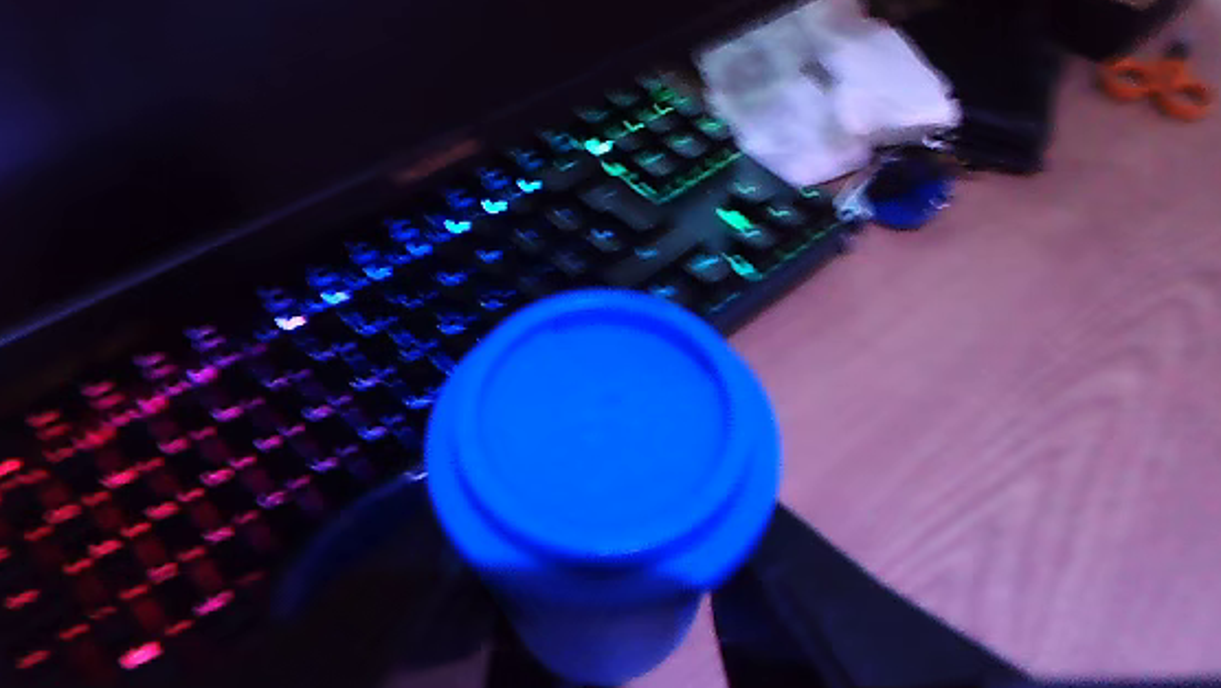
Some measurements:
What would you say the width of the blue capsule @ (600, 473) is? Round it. Looks like 3 centimeters.
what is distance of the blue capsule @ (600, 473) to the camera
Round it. The depth is 10 centimeters.
